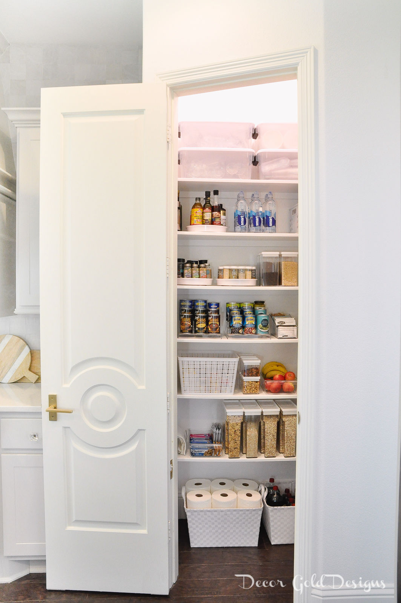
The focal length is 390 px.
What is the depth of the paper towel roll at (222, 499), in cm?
227.5
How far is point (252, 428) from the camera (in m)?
2.336
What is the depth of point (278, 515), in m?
2.305
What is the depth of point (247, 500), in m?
2.271
